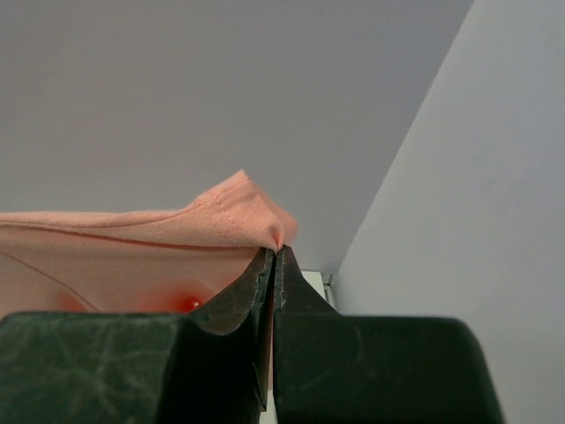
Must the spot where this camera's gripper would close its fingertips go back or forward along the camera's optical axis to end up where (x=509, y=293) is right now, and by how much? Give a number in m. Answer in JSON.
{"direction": "forward", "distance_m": 0.238}

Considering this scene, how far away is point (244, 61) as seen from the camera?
0.509 metres

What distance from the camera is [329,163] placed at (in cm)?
65.1

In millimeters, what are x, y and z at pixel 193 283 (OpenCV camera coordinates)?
(-46, 35, 166)

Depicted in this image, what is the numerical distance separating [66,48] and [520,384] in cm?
69.6

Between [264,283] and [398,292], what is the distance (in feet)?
1.829

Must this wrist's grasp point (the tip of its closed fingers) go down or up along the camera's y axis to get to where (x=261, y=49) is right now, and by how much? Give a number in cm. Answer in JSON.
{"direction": "up", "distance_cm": 25.1}

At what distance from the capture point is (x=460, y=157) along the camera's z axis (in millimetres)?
485

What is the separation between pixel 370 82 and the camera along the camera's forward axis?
549 mm

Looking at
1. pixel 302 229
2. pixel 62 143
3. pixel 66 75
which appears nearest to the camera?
pixel 66 75

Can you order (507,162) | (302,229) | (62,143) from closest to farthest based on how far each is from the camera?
(507,162) → (62,143) → (302,229)

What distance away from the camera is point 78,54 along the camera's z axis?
480mm

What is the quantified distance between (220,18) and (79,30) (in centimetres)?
18.8

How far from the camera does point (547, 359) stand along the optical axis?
339mm

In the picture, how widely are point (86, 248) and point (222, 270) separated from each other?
0.209 ft

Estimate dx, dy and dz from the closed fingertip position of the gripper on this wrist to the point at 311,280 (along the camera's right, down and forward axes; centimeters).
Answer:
(5.8, 15.2, 69.7)

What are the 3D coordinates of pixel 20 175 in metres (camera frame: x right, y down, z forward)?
(-0.473, -0.061, 0.604)

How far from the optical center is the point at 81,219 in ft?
0.511

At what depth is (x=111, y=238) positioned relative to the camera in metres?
0.156

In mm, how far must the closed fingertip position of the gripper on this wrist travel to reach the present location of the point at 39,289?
126

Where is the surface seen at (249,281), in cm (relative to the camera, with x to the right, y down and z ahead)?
(-1.2, 2.1, 10.2)

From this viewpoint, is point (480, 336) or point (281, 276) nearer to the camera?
point (281, 276)

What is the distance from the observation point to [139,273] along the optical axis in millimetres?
165

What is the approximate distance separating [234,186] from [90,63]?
0.477 metres

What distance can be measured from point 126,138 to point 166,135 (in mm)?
66

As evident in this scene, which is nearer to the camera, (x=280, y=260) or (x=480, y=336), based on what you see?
(x=280, y=260)

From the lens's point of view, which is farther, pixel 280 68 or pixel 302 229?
pixel 302 229
